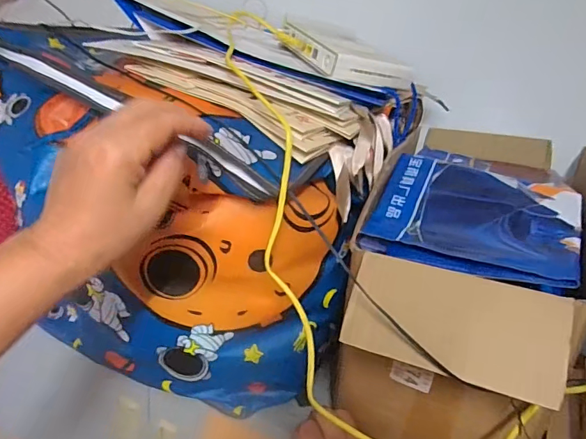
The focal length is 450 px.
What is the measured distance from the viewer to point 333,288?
51.5 centimetres

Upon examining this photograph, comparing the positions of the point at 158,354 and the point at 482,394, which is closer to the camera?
the point at 482,394

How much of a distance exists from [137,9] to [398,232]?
16.39 inches

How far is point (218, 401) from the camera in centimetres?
51.7

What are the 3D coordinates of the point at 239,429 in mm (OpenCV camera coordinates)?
(-63, 248, 527)

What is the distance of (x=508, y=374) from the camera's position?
0.362 meters

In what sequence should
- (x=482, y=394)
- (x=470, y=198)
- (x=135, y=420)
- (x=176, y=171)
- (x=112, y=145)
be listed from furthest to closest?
(x=135, y=420) > (x=470, y=198) > (x=482, y=394) > (x=176, y=171) > (x=112, y=145)

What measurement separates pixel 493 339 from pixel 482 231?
0.358ft

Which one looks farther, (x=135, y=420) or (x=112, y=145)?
(x=135, y=420)

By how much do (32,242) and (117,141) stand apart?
79 mm

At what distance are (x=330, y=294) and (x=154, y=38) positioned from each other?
1.226ft

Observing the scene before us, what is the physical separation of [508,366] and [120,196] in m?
0.326

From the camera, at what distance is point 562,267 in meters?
0.375

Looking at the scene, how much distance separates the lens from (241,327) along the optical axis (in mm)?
479

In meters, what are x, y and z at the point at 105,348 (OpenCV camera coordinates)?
(-0.222, 0.152, 0.522)

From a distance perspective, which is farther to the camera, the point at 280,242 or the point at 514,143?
the point at 514,143

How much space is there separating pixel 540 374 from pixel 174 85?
1.477 ft

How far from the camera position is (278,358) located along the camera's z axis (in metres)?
0.502

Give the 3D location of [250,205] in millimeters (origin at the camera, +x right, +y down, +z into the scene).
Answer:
(-43, -14, 445)

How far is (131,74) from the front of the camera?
51.6cm

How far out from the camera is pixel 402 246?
1.432 ft

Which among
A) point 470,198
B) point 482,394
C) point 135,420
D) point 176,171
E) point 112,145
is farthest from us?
point 135,420

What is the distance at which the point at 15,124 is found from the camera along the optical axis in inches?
19.69
